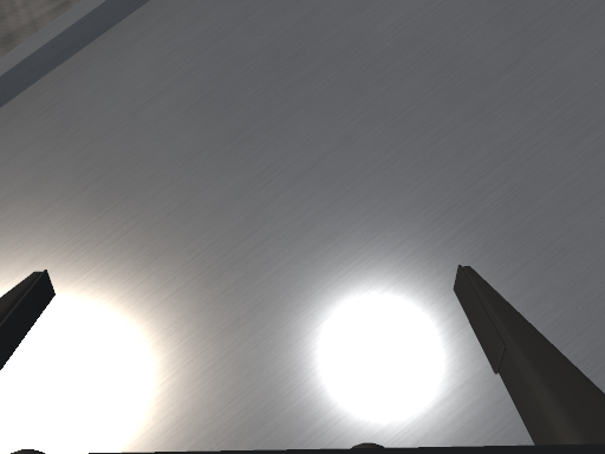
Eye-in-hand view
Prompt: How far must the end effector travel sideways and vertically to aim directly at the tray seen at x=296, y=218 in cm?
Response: 1.0 centimetres right, 0.3 centimetres up.

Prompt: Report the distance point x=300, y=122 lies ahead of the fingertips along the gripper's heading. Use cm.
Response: 4.6 centimetres.

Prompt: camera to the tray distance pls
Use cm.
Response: 12.7 centimetres.

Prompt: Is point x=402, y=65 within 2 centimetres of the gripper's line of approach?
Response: No.

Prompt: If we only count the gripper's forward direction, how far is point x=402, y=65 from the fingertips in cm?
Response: 5.4 centimetres.

